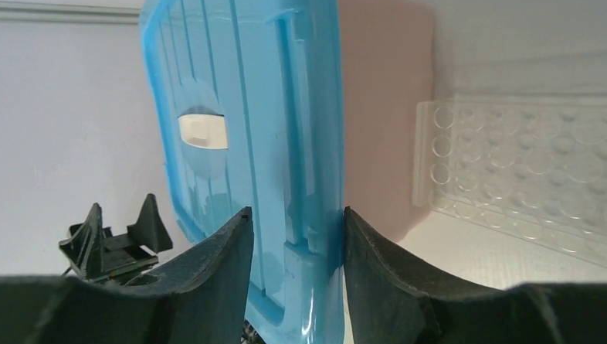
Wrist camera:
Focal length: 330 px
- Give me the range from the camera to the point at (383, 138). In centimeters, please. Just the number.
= 21.3
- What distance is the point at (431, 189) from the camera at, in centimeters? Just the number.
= 26.3
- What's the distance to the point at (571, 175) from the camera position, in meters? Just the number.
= 0.187
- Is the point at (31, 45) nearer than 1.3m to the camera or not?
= Yes
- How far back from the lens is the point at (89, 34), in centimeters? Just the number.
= 76.2
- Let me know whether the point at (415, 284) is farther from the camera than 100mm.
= No
